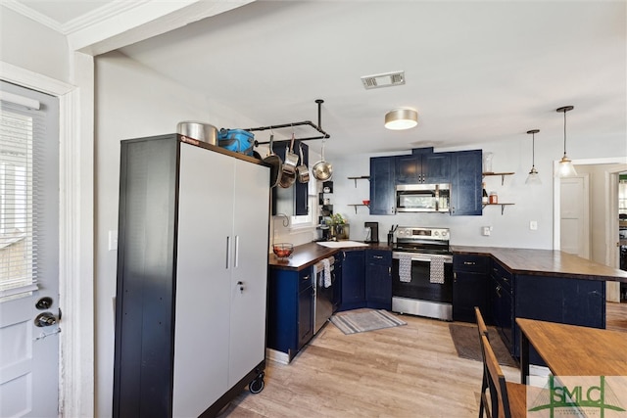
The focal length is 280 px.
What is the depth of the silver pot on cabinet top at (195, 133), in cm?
181.9
